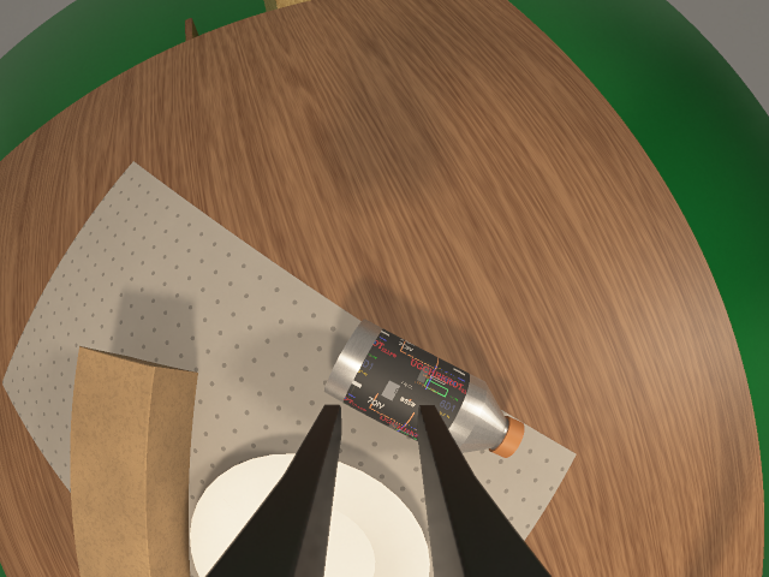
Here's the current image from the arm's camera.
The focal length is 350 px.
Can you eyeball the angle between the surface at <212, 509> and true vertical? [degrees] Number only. 74
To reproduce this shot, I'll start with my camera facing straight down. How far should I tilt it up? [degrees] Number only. 16
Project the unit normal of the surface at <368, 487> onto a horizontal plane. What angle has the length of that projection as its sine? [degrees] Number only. 15
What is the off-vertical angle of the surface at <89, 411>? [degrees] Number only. 90
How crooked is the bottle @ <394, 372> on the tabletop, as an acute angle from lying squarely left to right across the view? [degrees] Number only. 28
